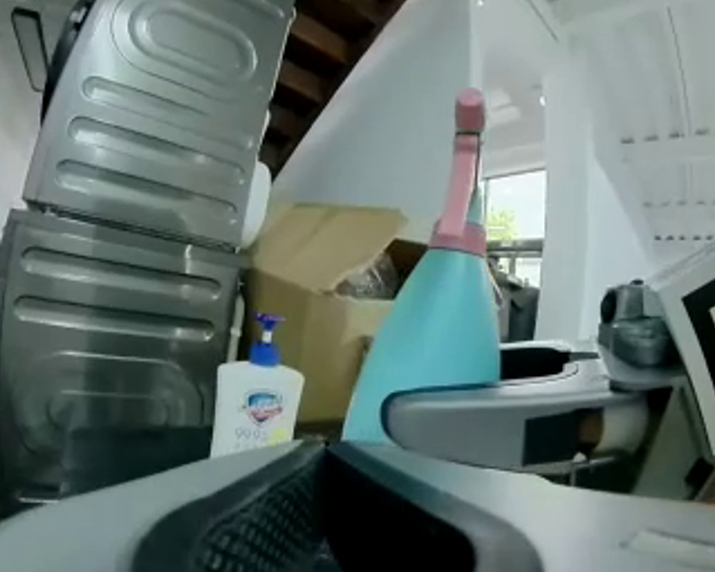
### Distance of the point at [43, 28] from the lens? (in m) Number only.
1.44

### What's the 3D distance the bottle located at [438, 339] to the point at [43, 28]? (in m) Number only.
3.20

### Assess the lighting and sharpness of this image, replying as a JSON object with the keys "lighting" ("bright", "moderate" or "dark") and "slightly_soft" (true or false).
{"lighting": "moderate", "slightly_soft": true}

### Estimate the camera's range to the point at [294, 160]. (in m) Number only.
2.35

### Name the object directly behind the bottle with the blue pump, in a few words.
an open cardboard box

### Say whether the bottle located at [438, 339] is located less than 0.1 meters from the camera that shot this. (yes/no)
No.

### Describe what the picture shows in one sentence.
A gripper's view of a white pump bottle with a blue top and a teal spray bottle with a pink nozzle, with an open cardboard box and ribbed silver metal panels behind them in a white-walled room.

